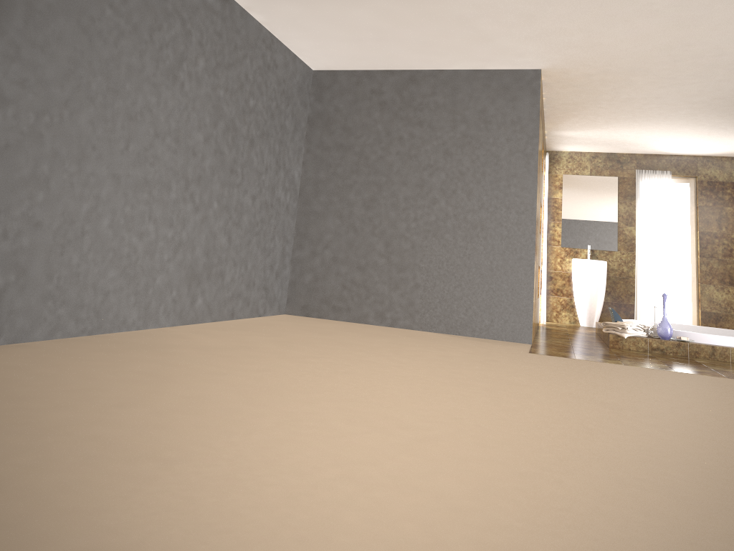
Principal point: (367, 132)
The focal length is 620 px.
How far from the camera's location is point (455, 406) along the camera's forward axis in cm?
253

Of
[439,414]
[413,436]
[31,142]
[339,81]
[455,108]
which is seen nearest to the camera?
[413,436]

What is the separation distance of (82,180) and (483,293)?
3579mm

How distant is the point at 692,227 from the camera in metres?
8.73

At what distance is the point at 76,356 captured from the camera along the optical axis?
2.85 metres

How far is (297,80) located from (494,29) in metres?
2.10

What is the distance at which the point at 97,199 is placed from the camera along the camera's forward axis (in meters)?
3.54

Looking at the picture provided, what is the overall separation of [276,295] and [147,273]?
6.69 feet

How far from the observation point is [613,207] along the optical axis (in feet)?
29.5

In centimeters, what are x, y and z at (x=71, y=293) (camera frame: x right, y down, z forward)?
(-160, 87, 336)

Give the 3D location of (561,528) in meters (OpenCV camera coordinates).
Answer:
(0.43, 0.87, 1.36)

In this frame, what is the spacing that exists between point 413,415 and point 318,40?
3915mm

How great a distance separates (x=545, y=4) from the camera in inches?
178

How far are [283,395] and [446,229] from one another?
3.52 meters

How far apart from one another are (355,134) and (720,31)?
329 cm

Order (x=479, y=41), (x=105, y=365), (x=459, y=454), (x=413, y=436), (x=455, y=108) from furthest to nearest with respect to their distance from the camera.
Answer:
(x=455, y=108) → (x=479, y=41) → (x=105, y=365) → (x=413, y=436) → (x=459, y=454)

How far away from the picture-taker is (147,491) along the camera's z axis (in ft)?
4.44

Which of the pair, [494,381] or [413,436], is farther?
[494,381]

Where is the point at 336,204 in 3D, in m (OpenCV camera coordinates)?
(-0.30, 0.71, 6.15)

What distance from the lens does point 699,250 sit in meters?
8.55

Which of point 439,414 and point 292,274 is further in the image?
point 292,274

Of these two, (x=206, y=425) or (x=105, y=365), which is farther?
(x=105, y=365)

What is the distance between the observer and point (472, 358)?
4.08 metres
